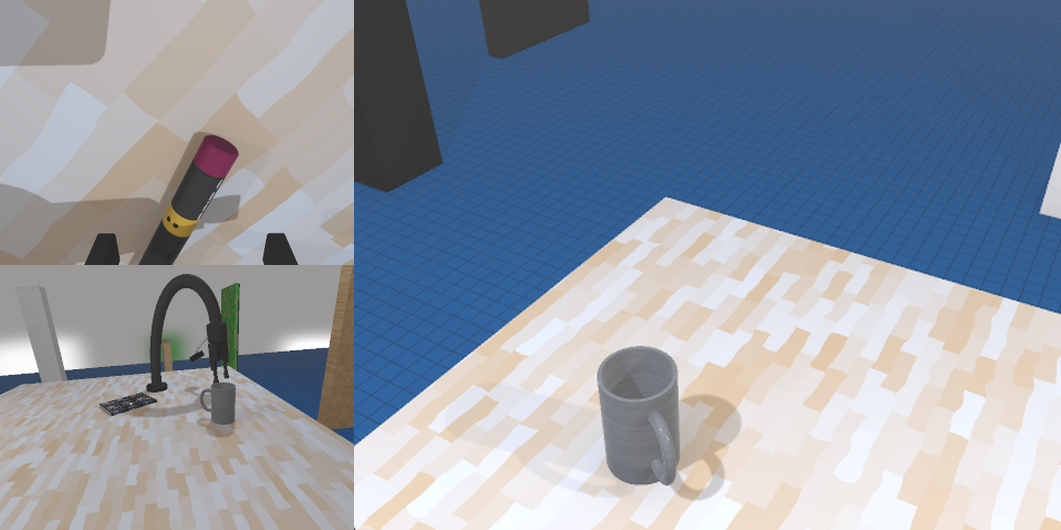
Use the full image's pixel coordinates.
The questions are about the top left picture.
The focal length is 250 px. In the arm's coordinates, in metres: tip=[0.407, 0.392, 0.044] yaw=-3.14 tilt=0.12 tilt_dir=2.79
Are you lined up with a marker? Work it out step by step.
Marker: pixel (183, 213)
Going straight down, the gripper lands at: (188, 229)
Error right in the picture ≈ -0.003 m
Error up in the picture ≈ 0.011 m
Picture right, in the arm's axes = (cos(yaw), sin(yaw)) = (cos(-3.14), sin(-3.14)) = (-1.000, -0.002)
Picture up, in the arm's axes = (-sin(yaw), cos(yaw)) = (0.002, -1.000)
Move = error right × picture right + error up × picture up = -0.003 × (-1.000, -0.002) + 0.011 × (0.002, -1.000) = (0.003, -0.011) m
New position = tip + move = (0.407, 0.392) + (0.003, -0.011) = (0.410, 0.381) m
Length of the move = √(0.003² + (-0.011)²) = 0.011 m
Lined up (within 0.02 m)? 0.011 < 0.02, so yes
